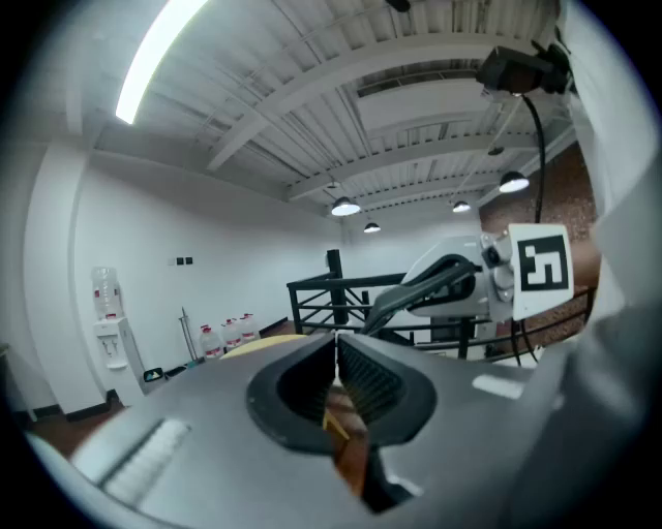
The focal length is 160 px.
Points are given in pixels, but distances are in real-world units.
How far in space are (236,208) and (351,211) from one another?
1952 mm

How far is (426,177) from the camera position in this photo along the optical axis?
11.231ft

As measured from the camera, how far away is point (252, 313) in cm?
230.8

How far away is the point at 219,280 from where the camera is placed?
190.1 centimetres

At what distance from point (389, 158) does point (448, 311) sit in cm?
291.2

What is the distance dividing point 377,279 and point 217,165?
245.1 cm

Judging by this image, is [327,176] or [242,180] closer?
[242,180]

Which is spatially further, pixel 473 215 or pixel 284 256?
pixel 473 215

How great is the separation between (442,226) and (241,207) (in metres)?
6.232

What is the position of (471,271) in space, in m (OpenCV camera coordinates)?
(0.157, 0.013, 0.141)

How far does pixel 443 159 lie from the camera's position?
101.87 inches

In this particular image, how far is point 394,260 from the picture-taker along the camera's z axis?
228.25 inches

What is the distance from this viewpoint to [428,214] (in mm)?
5208

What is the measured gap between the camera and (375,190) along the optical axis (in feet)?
13.713

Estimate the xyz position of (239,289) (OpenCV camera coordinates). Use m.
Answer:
(-1.400, 0.469, 2.168)

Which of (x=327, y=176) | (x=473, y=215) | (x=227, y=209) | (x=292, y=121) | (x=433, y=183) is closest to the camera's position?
(x=292, y=121)

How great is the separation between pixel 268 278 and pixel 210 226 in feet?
4.317

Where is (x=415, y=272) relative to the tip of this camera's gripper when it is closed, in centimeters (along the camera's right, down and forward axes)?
(9.7, -3.7, 7.1)

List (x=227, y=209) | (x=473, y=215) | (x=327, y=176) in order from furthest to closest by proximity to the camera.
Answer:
(x=473, y=215)
(x=327, y=176)
(x=227, y=209)

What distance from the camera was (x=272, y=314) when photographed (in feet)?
8.794

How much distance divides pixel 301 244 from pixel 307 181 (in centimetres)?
148.1

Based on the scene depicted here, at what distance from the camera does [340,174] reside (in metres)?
2.712

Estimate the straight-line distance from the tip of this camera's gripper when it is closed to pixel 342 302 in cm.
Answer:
221.5

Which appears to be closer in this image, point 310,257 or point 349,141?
point 349,141

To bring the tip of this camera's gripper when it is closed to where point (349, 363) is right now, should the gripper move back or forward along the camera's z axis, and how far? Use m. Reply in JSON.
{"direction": "back", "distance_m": 0.019}

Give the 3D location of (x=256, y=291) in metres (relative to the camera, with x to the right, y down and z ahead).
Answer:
(-1.260, 0.549, 2.447)

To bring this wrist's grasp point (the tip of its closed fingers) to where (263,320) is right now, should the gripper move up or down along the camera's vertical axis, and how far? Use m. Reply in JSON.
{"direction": "down", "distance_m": 1.012}
